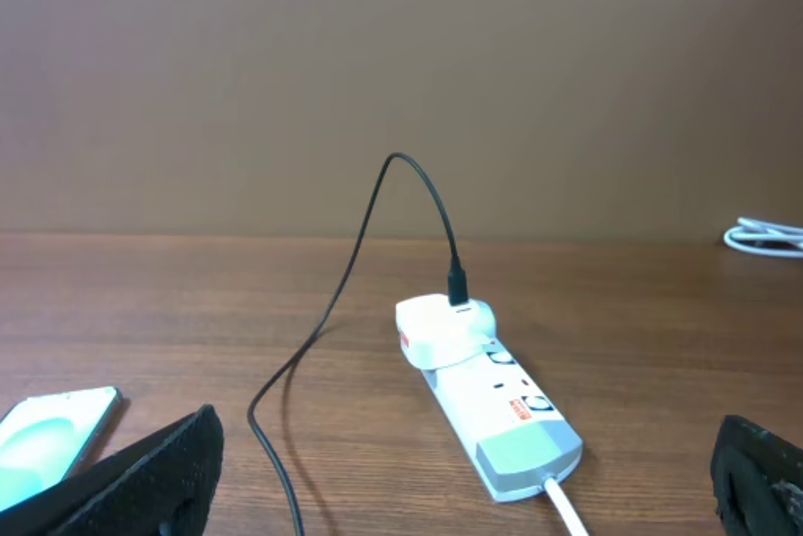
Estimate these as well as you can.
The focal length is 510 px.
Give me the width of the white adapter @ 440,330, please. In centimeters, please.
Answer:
roughly 6.3 centimeters
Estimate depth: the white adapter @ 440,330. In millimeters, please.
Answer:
roughly 362 millimeters
